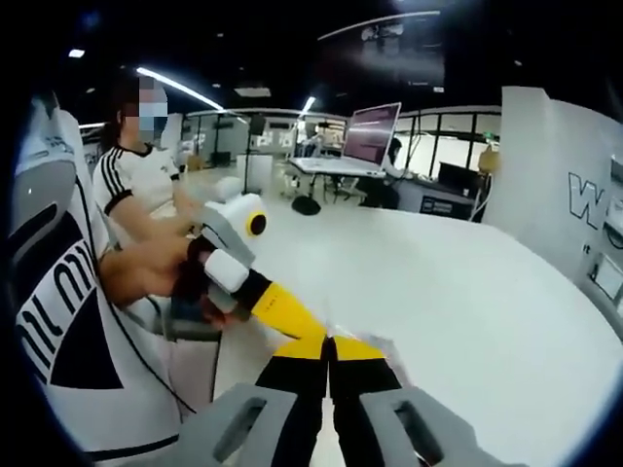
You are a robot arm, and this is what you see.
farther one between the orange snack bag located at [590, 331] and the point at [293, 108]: Not in frame.
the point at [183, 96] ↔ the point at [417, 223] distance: 5.98m.
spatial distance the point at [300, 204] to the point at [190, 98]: 5.83m.
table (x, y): [468, 283]
